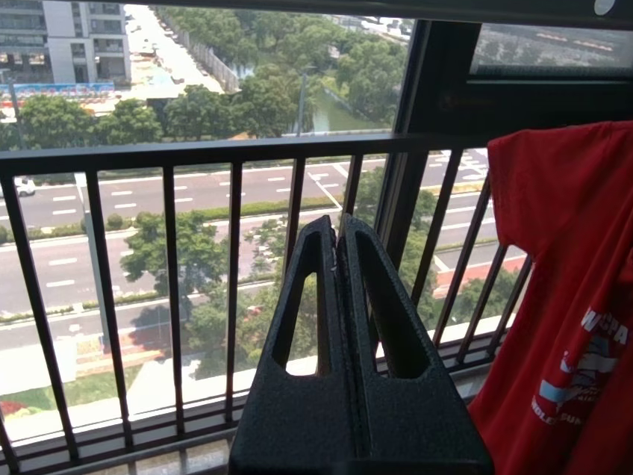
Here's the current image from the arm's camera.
**Could you estimate how far the spot at (x=54, y=306) is from the camera? Use a full sentence.**
From where the picture was taken, the spot at (x=54, y=306) is about 38.2 inches away.

**What's the camera's distance to the spot at (x=84, y=424)? Use a full sentence.**
The camera is separated from the spot at (x=84, y=424) by 45.8 inches.

**How far does the camera sit from the spot at (x=222, y=289)? Use a full sentence.**
Looking through the camera, the spot at (x=222, y=289) is about 43.6 inches away.

**The spot at (x=26, y=436) — depth? Use a full sentence.**
The camera is separated from the spot at (x=26, y=436) by 44.1 inches.

**Give me the range from the camera to the spot at (x=181, y=284). Use a full sentence.**
From the viewpoint of this photo, the spot at (x=181, y=284) is 41.6 inches away.

**Tell me which of the spot at (x=117, y=435) and the spot at (x=95, y=326) is more distant from the lens. Use a full sentence.**
From the camera's viewpoint, the farther of the spot at (x=117, y=435) and the spot at (x=95, y=326) is the spot at (x=117, y=435).

